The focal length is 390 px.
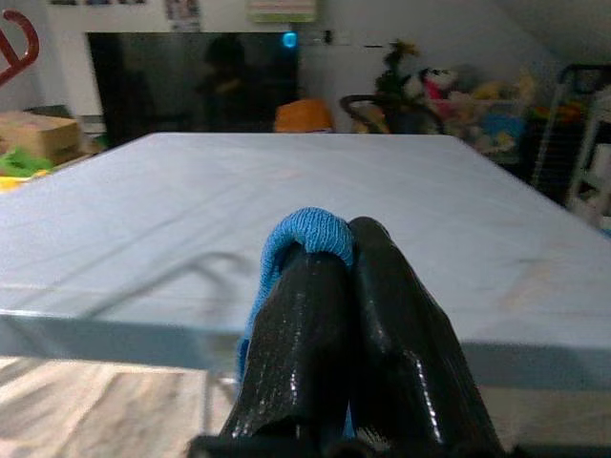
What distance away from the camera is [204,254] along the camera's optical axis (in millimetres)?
351

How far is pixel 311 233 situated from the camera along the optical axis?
77 mm

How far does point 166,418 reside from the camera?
1032mm

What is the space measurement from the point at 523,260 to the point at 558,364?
0.423 feet

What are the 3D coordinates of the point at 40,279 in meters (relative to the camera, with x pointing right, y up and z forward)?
(-0.211, -0.043, 0.309)

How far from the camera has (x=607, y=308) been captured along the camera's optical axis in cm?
28.4

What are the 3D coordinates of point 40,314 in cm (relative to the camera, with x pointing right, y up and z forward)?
(-18.0, -6.1, 26.4)

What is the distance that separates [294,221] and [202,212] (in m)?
0.386

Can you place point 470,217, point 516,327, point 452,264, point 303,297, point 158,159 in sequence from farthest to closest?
point 158,159, point 470,217, point 452,264, point 516,327, point 303,297

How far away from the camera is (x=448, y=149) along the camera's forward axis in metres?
0.855

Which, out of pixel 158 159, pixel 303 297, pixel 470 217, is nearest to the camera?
pixel 303 297

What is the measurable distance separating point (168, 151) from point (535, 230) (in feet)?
2.211

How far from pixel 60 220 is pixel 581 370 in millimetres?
490

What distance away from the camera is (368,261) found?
0.072 metres

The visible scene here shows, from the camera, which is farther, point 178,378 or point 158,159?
point 178,378

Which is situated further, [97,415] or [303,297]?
[97,415]

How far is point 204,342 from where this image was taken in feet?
0.839

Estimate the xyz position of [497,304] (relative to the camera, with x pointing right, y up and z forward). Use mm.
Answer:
(145, -60, 289)

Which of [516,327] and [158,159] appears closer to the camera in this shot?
[516,327]

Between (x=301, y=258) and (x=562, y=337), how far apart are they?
0.846 feet

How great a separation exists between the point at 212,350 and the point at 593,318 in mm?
268

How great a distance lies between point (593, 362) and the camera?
0.242 meters

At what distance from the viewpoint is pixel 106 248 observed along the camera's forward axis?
14.20 inches
